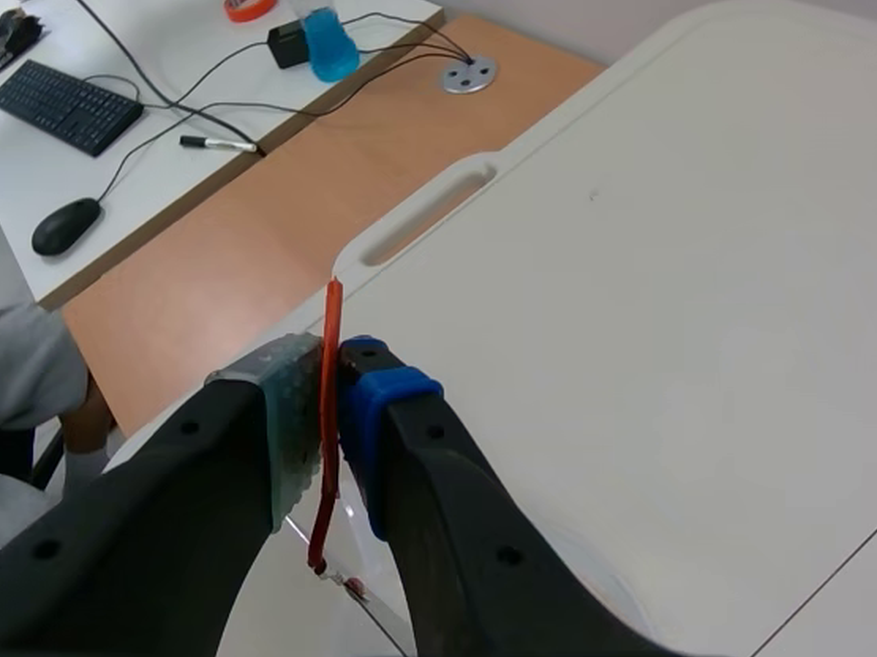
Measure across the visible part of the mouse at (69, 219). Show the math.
Real size ≈ 10.1 cm
Edges: (38, 252), (90, 199)
Size in pixels = √((90 - 38)² + (252 - 199)²) = 74 px
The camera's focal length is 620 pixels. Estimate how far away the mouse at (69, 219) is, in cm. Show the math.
Distance = focal length · real size / size in pixels = 620 · 10.1 / 74 = 84.6 cm
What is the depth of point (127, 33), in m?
1.154
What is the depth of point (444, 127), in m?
0.768
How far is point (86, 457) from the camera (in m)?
1.318
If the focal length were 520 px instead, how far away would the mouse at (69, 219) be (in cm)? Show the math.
Distance = focal length · real size / size in pixels = 520 · 10.1 / 74 = 71.0 cm
